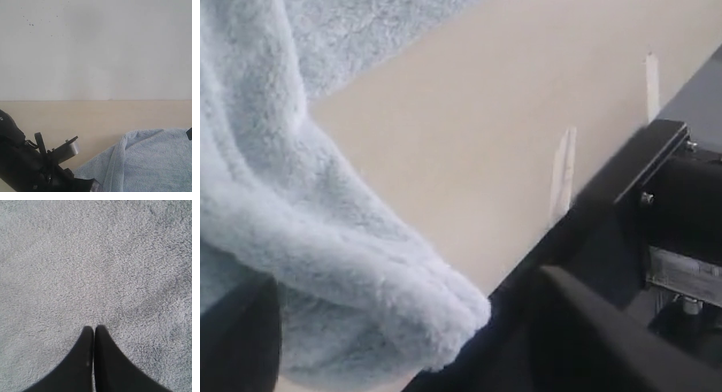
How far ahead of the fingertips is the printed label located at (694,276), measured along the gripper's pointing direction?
233 mm
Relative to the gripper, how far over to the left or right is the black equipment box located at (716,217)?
right 192 mm
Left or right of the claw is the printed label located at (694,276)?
right
